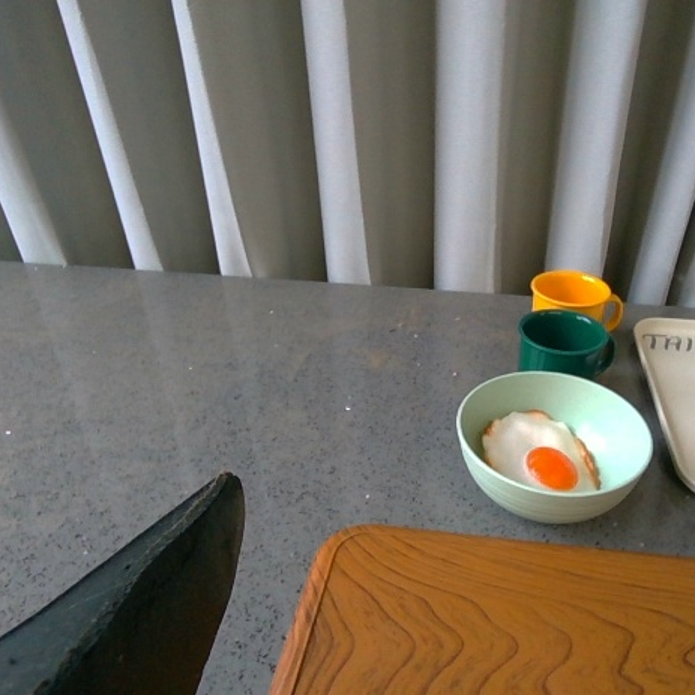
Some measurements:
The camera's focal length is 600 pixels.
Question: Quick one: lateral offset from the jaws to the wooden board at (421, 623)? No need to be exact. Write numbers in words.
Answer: One centimetre left.

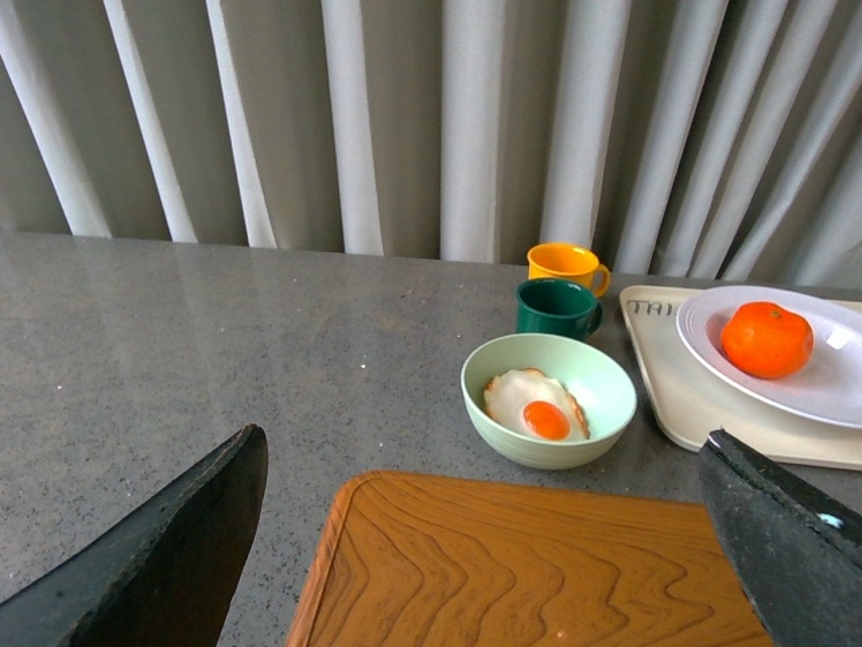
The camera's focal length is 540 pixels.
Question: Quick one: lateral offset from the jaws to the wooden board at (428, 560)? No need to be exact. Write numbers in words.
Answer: One centimetre left.

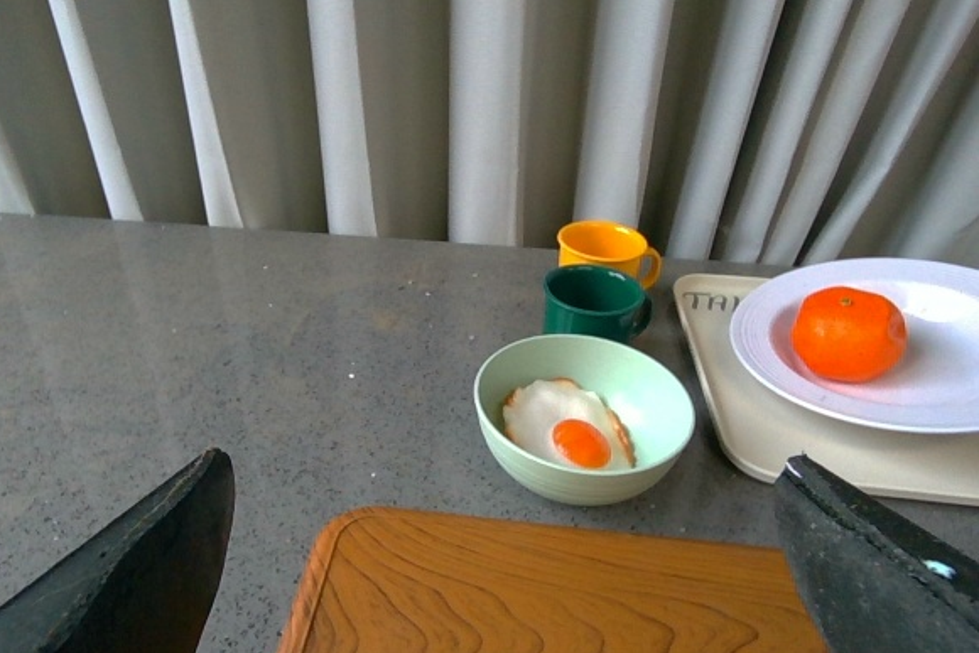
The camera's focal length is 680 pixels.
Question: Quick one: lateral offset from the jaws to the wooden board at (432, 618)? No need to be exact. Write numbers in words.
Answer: One centimetre left.

